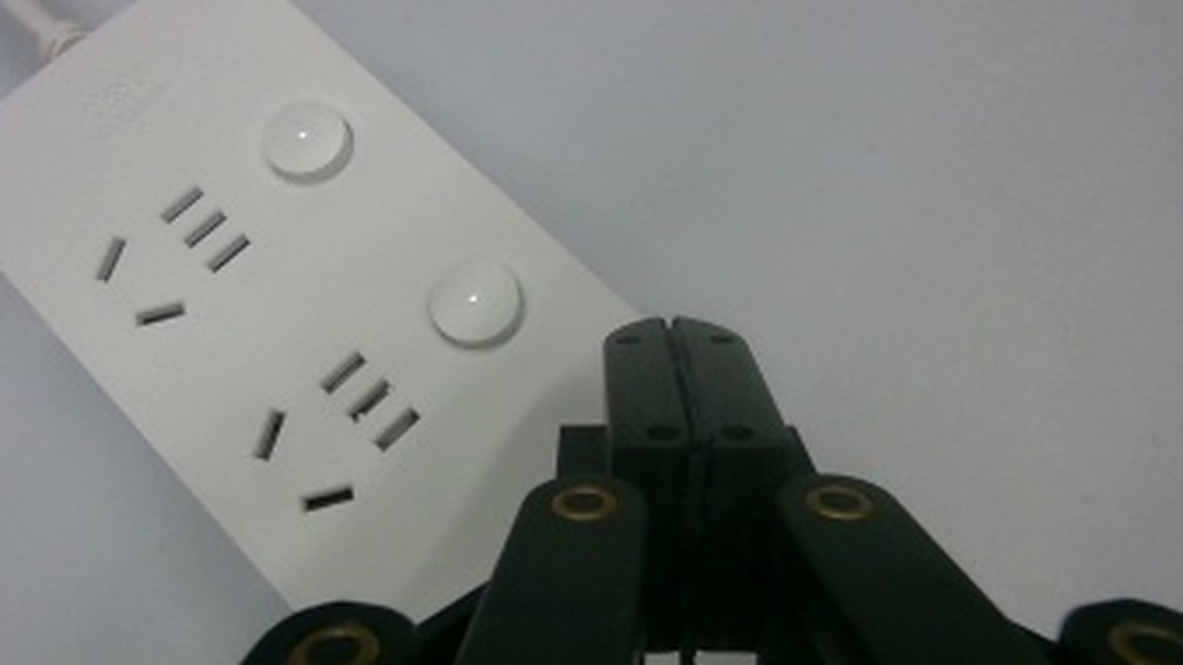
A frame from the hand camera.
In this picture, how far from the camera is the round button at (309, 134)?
12.6 centimetres
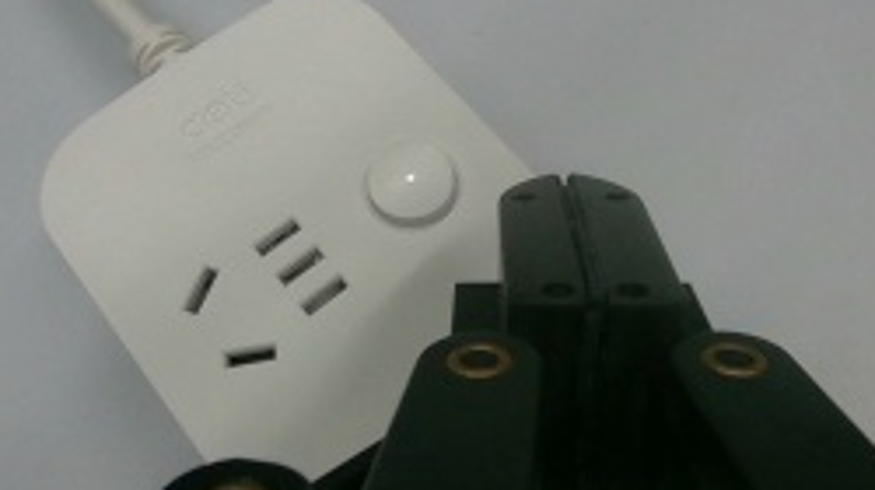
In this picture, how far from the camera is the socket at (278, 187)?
12.4 centimetres
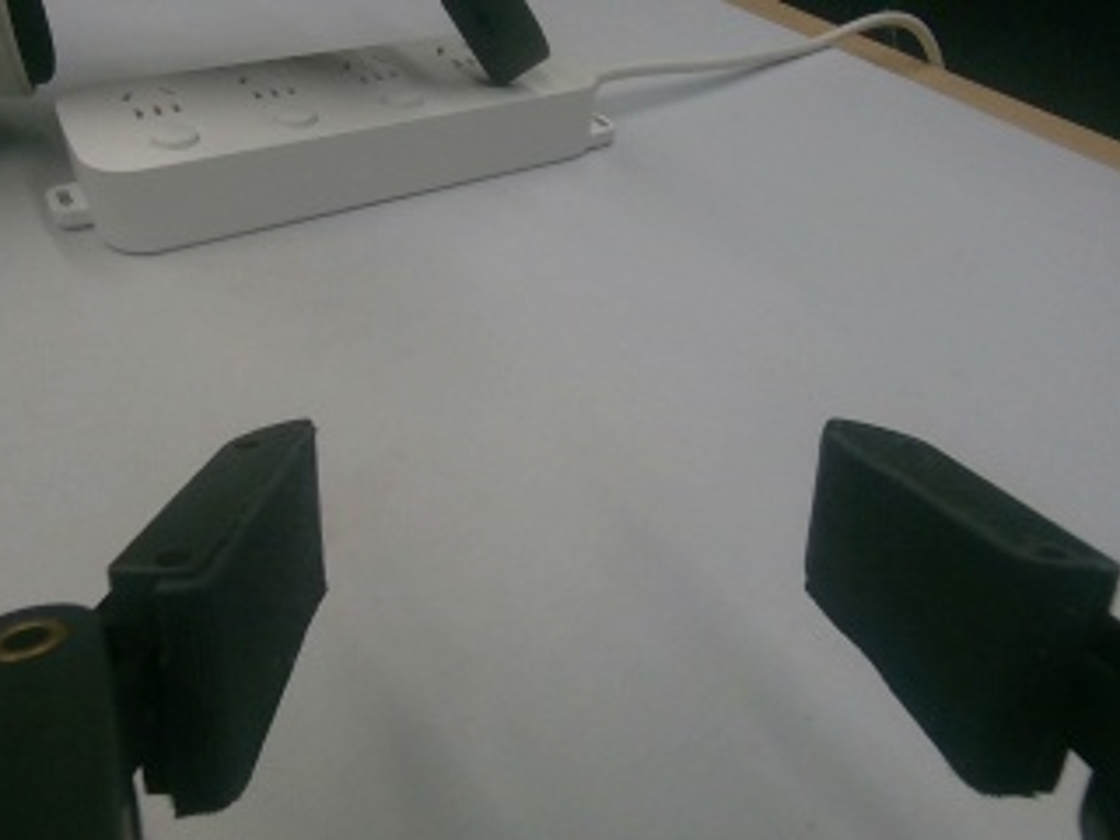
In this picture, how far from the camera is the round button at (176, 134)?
25.4 centimetres
